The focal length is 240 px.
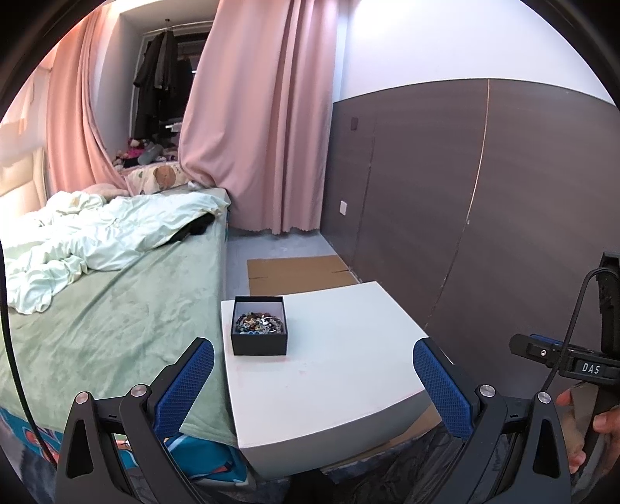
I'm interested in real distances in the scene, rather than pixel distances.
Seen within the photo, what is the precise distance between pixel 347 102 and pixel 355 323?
5.131ft

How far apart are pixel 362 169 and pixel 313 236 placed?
84.7 cm

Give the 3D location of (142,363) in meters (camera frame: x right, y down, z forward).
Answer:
(-0.325, 0.179, 0.349)

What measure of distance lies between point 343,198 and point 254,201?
67.6 cm

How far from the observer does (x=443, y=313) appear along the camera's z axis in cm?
82.0

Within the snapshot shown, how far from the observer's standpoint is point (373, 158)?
119.9 cm

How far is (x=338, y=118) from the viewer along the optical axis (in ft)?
5.056

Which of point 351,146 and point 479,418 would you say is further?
point 351,146

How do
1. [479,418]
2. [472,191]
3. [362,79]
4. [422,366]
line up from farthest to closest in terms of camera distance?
[362,79] > [472,191] > [422,366] > [479,418]

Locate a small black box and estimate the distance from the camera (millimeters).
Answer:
[260,327], 446 millimeters

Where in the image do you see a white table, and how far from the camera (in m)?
(333, 357), 0.436 m

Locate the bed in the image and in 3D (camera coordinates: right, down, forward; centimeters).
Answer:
(116, 310), at (-48.6, 10.2, 44.1)

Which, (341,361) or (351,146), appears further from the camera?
(351,146)

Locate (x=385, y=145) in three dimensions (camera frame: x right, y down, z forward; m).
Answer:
(0.381, -0.640, 1.075)

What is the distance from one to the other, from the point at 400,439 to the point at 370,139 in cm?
144.4

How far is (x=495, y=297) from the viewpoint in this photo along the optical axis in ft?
1.932

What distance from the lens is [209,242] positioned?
0.831 meters

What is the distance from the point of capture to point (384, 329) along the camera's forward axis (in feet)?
1.669

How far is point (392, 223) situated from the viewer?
1.113 metres

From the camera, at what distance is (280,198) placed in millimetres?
1762
